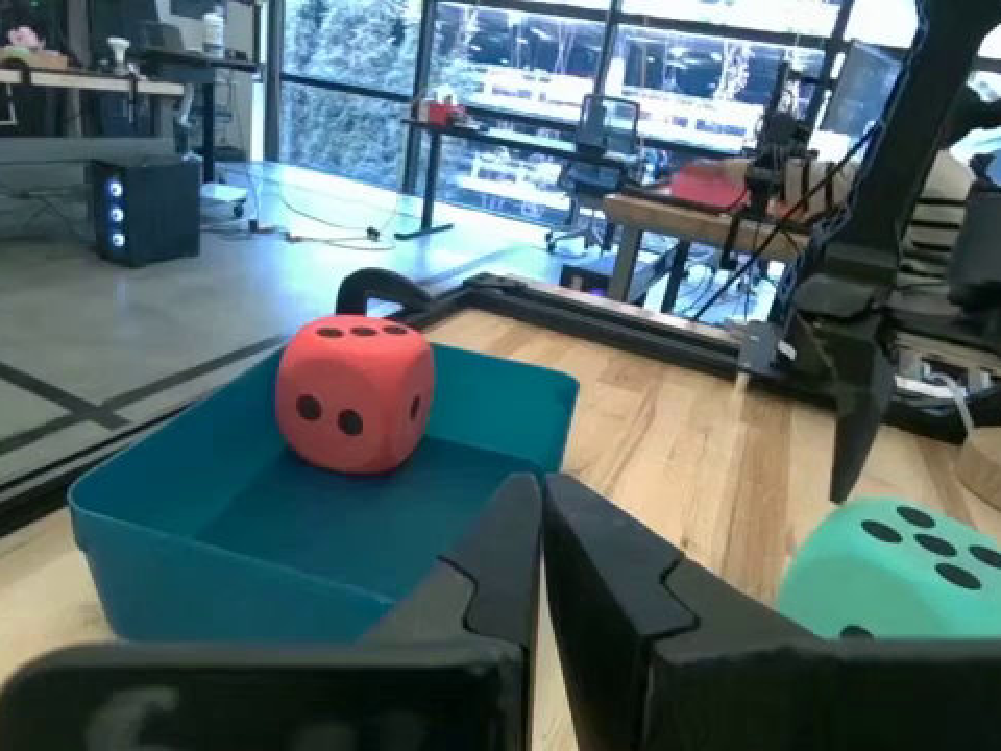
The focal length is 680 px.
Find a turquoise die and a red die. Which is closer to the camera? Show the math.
Turquoise die: at (899, 574), depth ≈ 27.9 cm
Red die: at (357, 364), depth ≈ 39.2 cm
Depths: 27.9 < 39.2
Closer to the camera: turquoise die
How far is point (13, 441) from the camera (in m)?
1.854
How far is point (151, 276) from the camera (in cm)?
324.7
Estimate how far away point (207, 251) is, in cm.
373.8
